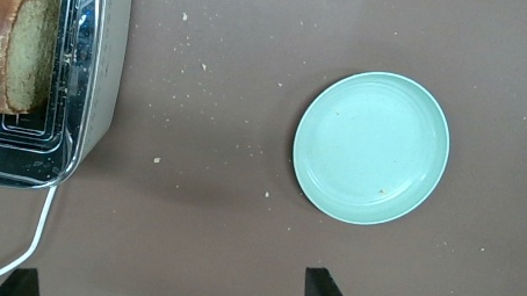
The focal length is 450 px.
Input: From the camera's view, is my hand to the left of the bread slice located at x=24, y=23? Return a boolean.
Output: false
Input: Will moving the gripper forward by 5.6 inches undershoot the bread slice at the fingertips? Return a boolean.
Output: true
